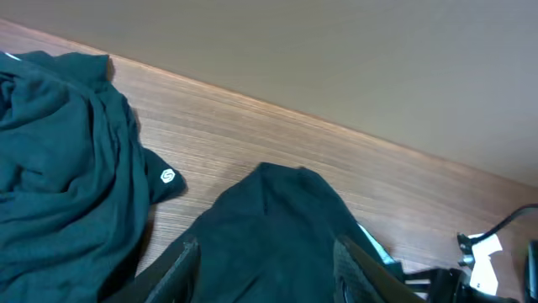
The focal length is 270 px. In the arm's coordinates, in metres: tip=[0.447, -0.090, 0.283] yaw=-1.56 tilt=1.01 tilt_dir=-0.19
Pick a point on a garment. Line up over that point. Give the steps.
Garment: pixel (82, 183)
Spot straight below the gripper: (196, 290)
Gap right in the picture: about -0.140 m
Gap up in the picture: about 0.098 m
Picture right, in the arm's axes = (cos(yaw), sin(yaw)) = (cos(-1.56), sin(-1.56)) = (0.011, -1.000)
Picture up, in the arm's axes = (-sin(yaw), cos(yaw)) = (1.000, 0.011)
Move = gap right * picture right + gap up * picture up = -0.140 * (0.011, -1.000) + 0.098 * (1.000, 0.011) = (0.096, 0.141) m
Goal = tip + move = (0.447, -0.090) + (0.096, 0.141) = (0.543, 0.051) m
Distance to move = sqrt(0.096^2 + 0.141^2) = 0.171 m
Already lined up (within 0.02 m)? 0.171 >= 0.02, so no
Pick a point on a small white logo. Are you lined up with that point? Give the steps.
Small white logo: pixel (166, 176)
Spot straight below the gripper: (196, 290)
Gap right in the picture: about -0.061 m
Gap up in the picture: about 0.139 m
Picture right, in the arm's axes = (cos(yaw), sin(yaw)) = (cos(-1.56), sin(-1.56)) = (0.011, -1.000)
Picture up, in the arm's axes = (-sin(yaw), cos(yaw)) = (1.000, 0.011)
Move = gap right * picture right + gap up * picture up = -0.061 * (0.011, -1.000) + 0.139 * (1.000, 0.011) = (0.138, 0.063) m
Goal = tip + move = (0.447, -0.090) + (0.138, 0.063) = (0.585, -0.027) m
Distance to move = sqrt(0.138^2 + 0.063^2) = 0.152 m
Lined up (within 0.02 m)? 0.152 >= 0.02, so no
